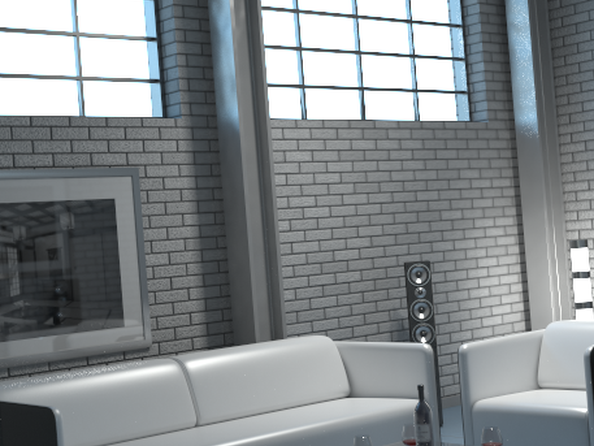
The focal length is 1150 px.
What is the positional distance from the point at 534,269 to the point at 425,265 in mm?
1563

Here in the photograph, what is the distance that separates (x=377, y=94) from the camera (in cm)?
809

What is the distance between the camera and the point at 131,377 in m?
5.48

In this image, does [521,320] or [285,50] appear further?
[521,320]

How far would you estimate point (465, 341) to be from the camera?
8246mm

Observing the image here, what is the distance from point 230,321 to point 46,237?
4.37 ft

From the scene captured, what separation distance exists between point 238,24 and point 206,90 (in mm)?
434

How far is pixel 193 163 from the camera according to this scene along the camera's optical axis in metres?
6.73

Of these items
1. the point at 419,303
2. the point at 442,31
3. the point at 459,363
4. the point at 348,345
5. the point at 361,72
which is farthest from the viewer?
the point at 442,31

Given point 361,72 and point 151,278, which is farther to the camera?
point 361,72

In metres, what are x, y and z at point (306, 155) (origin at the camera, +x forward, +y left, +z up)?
(7.34, -0.06, 0.43)

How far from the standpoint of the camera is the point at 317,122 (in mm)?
7420

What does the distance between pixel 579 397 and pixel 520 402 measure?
0.30 meters

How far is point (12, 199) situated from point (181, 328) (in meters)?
1.28

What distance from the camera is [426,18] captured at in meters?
8.49

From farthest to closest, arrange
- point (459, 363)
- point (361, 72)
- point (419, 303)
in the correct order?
1. point (361, 72)
2. point (419, 303)
3. point (459, 363)

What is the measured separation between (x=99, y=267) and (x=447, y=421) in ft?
8.54

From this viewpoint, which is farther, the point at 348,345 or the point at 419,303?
the point at 419,303

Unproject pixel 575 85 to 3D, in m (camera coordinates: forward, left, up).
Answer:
(8.59, -2.04, 1.01)

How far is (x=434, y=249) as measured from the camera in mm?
8089

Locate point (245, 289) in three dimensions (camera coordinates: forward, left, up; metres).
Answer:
(6.63, 0.30, -0.38)

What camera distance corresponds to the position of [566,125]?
28.4 ft

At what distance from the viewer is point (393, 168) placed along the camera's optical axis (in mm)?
7859
